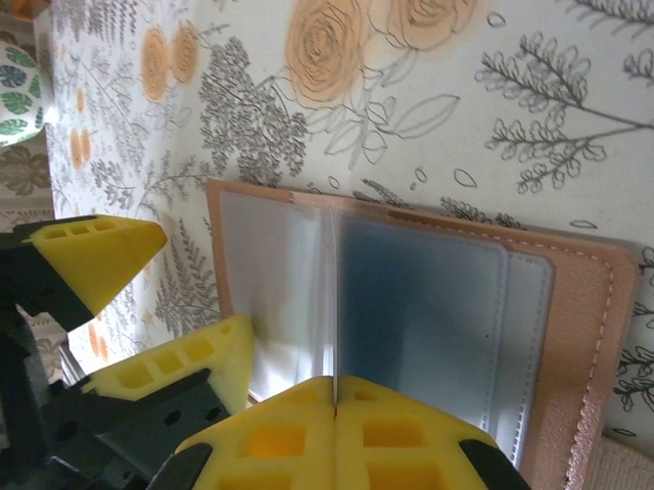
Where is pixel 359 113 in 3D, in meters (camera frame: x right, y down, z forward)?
(0.009, -0.041, 0.125)

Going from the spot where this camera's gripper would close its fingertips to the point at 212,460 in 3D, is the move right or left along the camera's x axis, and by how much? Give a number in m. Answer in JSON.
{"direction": "left", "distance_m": 0.019}

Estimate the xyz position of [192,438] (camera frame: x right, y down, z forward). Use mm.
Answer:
(-23, 32, 65)

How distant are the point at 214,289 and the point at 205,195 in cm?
4.9

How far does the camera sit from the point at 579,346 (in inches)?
3.39

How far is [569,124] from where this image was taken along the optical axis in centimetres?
8.4

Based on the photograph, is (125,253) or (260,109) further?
(125,253)

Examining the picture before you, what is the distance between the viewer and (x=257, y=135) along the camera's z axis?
166mm

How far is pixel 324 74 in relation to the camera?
134 mm

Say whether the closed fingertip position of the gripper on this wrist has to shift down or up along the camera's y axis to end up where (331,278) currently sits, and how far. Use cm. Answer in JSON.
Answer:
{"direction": "up", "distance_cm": 2.4}

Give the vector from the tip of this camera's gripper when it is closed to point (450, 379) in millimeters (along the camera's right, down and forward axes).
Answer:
(32, 2, 17)

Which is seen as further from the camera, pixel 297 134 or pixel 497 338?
pixel 297 134

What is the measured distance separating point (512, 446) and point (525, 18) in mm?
102

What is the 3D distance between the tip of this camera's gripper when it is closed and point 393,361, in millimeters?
36

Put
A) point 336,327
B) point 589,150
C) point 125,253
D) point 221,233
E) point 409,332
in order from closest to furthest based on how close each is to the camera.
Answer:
point 589,150, point 409,332, point 336,327, point 221,233, point 125,253

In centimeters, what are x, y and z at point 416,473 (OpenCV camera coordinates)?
(1.3, 3.4, 5.9)

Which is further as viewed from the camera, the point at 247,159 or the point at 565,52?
the point at 247,159

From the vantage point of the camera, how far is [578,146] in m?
0.083

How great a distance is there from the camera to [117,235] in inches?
8.59

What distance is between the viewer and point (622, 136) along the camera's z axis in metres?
0.077

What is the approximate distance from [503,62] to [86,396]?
6.01 inches

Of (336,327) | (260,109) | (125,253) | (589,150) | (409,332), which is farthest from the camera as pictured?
(125,253)

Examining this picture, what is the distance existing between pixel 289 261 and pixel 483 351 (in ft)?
0.260

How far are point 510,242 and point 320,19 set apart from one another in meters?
0.095

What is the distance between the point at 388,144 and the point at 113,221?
17.6 cm

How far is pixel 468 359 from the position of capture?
106 millimetres

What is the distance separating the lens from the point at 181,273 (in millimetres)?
240
